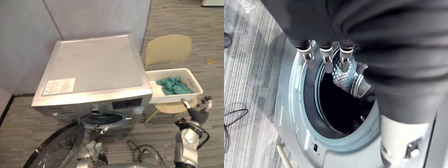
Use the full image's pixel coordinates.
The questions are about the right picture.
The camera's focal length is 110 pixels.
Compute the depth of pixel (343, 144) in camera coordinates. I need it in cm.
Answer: 22.1 centimeters or so.
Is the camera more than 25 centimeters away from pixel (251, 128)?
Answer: yep
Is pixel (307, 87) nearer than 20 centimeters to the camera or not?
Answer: nope
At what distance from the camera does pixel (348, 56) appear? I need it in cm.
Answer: Its depth is about 13.6 centimeters.
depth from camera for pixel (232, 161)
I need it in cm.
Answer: I'd say 50.1 centimeters.
